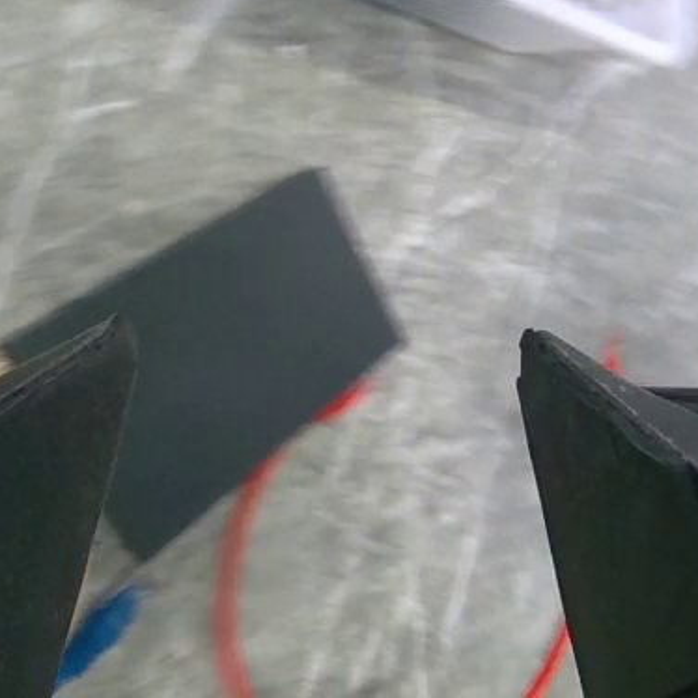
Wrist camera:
Operator: Suppose the switch stays put and the gripper edges right from the camera's view. Does the gap between them shrink? Answer in JSON.
Robot: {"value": "no"}
Operator: If a crop mistakenly cut the switch out of the photo, which half was removed, left or right? Answer in JSON.
Robot: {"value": "left"}
